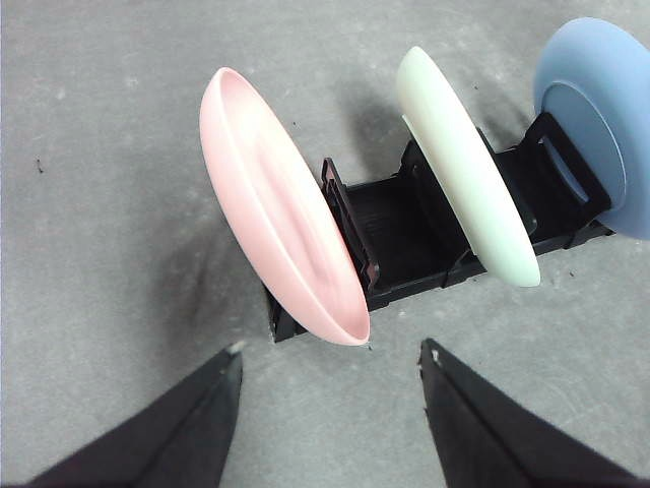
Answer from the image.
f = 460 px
Query: Fingertips to the pink plate near (291, 264), what's the distance? A rough figure will do.
Result: 10 centimeters, roughly.
Query: how far ahead of the gripper tips is the black rack near (407, 244) along its axis
A rough figure will do.
Result: 29 centimeters ahead.
Query: What lateral correction lines the TCP up with the black rack near (407, 244)? A rough figure will do.
Result: Approximately 7 centimeters to the right.
